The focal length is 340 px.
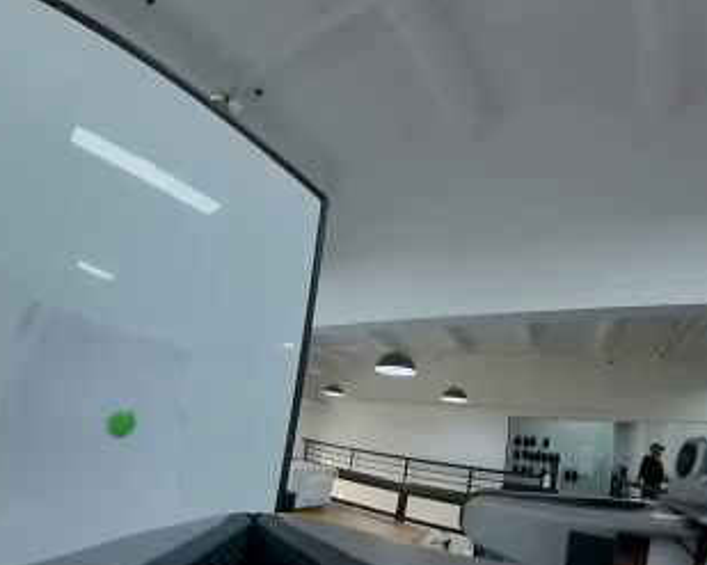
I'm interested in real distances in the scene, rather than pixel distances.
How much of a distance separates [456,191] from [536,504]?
10.090ft

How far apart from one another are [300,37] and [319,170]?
4.506 ft

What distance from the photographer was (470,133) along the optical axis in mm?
2985

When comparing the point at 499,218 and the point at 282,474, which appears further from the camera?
the point at 499,218

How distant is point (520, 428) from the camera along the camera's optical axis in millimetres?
6832

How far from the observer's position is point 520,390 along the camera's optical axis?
5.99m

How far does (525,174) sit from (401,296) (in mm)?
1367

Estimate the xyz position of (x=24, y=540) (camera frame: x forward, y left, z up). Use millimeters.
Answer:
(168, 298, -238)

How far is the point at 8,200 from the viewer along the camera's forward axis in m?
0.23

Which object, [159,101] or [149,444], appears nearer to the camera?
[149,444]

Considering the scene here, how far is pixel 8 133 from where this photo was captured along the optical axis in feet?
0.77

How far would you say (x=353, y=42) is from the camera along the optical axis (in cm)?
226.2

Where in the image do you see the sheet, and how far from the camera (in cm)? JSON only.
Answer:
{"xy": [85, 433], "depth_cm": 25.3}

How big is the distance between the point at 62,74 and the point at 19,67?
0.05m

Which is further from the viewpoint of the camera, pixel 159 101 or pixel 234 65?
pixel 234 65

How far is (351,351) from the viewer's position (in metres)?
6.15

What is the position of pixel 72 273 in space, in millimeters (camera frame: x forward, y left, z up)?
(277, 280, 20)

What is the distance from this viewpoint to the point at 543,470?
266.70 inches
